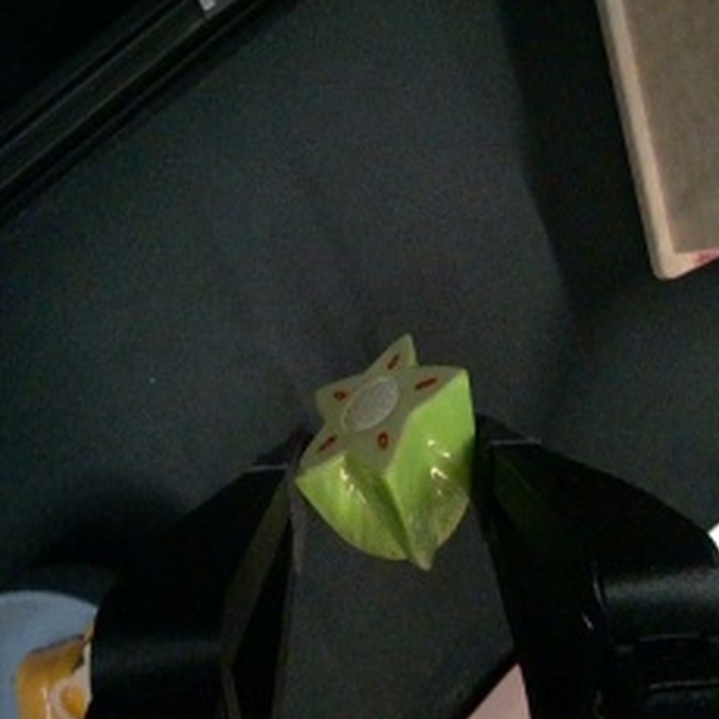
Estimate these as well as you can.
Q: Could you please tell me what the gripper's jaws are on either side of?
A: The two black jaws are on either side of a green, star-shaped toy fruit piece.
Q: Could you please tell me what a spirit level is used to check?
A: Whether a surface is level or plumb
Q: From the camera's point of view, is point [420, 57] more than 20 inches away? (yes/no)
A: No.
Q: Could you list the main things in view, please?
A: Toy star fruit piece, black gripper jaws, dark surface, tan board-like object, pale blue round item, orange-yellow object
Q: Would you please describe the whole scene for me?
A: A green piece that looks like a cut toy star fruit sits between two black gripper jaws, above a dark surface. A tan, flat-looking object is partly in view at the upper right. At the lower left, part of a pale blue round item shows with something orange or yellow on it.
